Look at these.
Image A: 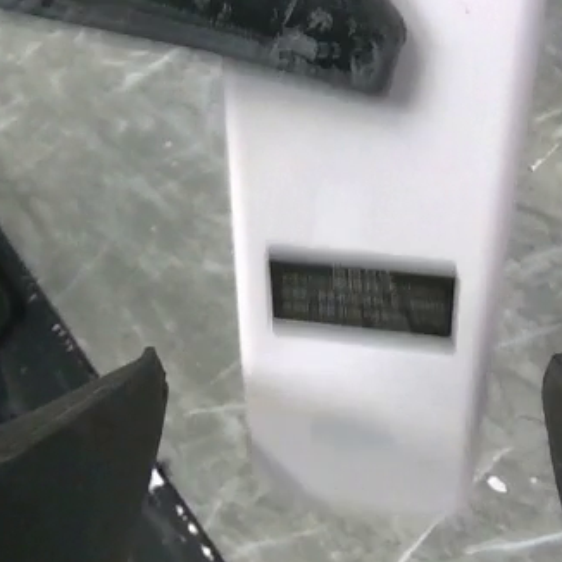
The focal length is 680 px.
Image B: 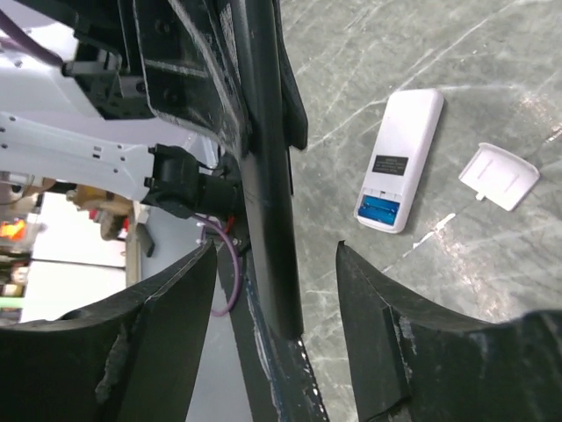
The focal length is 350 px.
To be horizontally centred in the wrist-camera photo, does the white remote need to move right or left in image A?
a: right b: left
b
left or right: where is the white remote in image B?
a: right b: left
a
